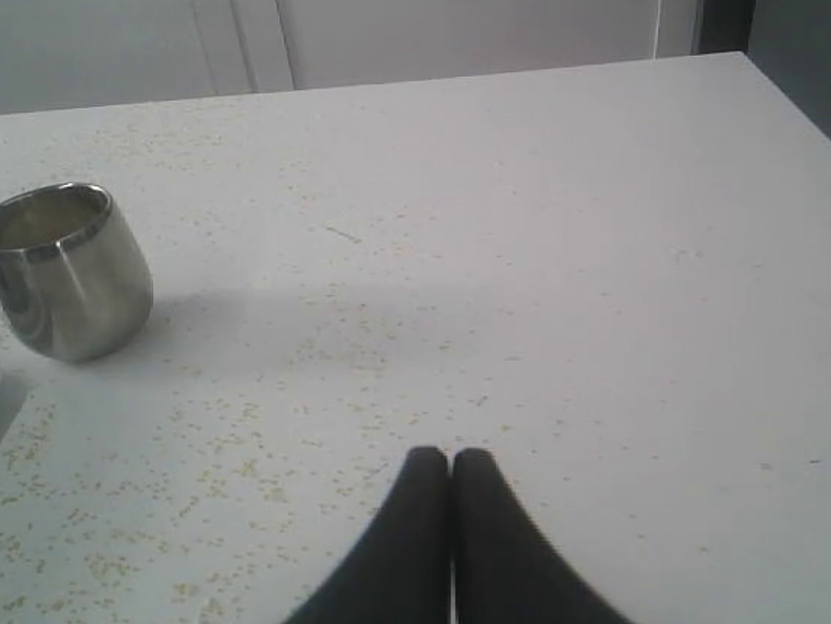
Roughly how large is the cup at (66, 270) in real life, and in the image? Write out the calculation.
True size ≈ 9.8 cm
Endpoints: (27, 192), (107, 353)
Apparent size = √((107 - 27)² + (353 - 192)²) = 180 px
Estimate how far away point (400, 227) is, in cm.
50.6
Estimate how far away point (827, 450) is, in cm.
33.9
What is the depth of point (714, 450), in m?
0.342
